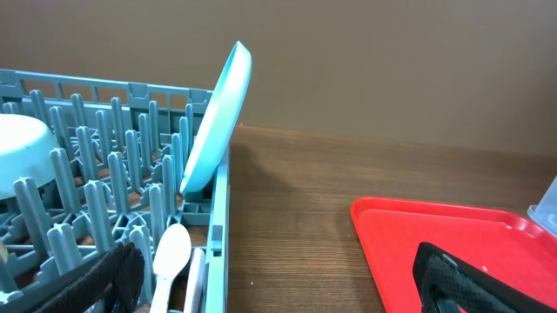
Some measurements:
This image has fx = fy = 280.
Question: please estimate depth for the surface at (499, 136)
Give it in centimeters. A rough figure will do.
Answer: Approximately 68 cm.

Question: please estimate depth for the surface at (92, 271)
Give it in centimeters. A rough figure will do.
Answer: Approximately 7 cm.

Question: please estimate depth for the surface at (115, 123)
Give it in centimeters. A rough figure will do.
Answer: Approximately 43 cm.

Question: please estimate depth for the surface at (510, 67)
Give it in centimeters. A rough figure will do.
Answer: Approximately 60 cm.

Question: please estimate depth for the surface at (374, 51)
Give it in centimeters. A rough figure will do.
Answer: Approximately 56 cm.

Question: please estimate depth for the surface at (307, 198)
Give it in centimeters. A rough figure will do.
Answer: Approximately 42 cm.

